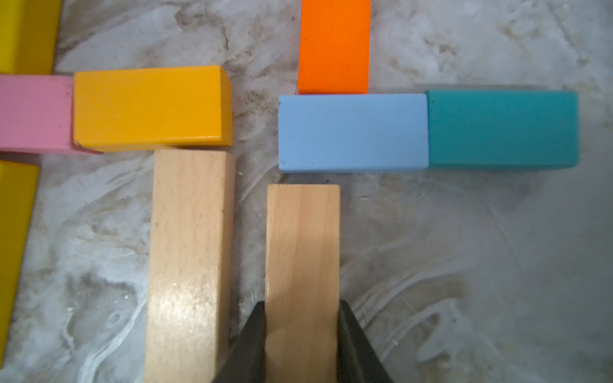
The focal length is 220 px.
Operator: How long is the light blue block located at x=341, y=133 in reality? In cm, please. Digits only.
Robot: 5.9
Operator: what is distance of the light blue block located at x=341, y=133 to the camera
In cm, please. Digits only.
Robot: 8.5
